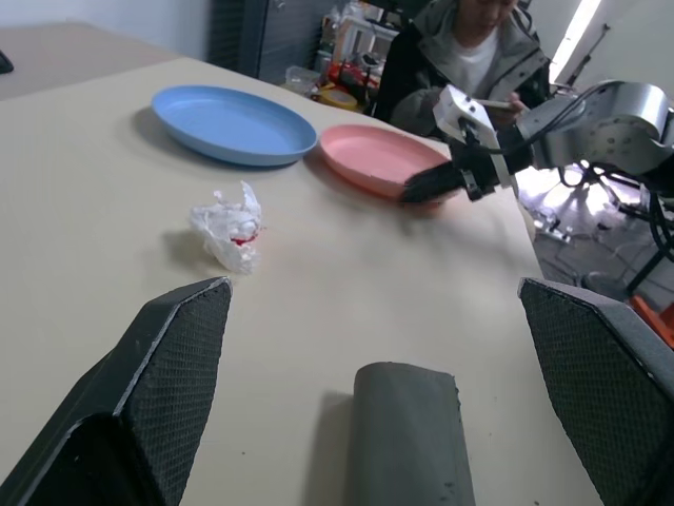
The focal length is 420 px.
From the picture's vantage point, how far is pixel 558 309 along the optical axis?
8.6 centimetres

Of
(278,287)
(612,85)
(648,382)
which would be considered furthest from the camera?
(612,85)

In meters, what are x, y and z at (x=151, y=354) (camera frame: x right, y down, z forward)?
(-0.029, 0.016, 0.064)

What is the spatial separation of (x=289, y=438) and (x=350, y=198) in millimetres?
289

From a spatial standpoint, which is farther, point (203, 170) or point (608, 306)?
point (203, 170)

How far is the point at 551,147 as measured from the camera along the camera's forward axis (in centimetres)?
39.7

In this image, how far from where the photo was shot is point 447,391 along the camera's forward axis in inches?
8.43

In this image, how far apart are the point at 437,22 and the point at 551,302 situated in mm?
1060

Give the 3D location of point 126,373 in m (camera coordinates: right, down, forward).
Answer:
(-0.031, 0.017, 0.060)

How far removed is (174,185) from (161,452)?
350 mm

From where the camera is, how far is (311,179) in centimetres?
46.7

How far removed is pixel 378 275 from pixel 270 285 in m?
0.096

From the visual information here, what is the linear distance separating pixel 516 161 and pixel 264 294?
282 millimetres

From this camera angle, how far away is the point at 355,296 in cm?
32.0

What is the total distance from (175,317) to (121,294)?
0.710 ft

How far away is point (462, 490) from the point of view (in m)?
0.176

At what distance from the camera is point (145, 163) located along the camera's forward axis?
0.395 meters

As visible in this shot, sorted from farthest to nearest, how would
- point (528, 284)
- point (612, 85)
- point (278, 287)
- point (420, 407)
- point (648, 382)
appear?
1. point (612, 85)
2. point (278, 287)
3. point (420, 407)
4. point (528, 284)
5. point (648, 382)

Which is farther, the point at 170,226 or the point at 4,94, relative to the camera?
the point at 4,94

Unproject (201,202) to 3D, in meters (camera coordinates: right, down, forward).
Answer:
(-0.121, -0.046, 0.367)

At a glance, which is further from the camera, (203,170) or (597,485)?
(203,170)

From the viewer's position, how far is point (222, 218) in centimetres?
29.6

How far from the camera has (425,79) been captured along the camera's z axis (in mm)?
1010
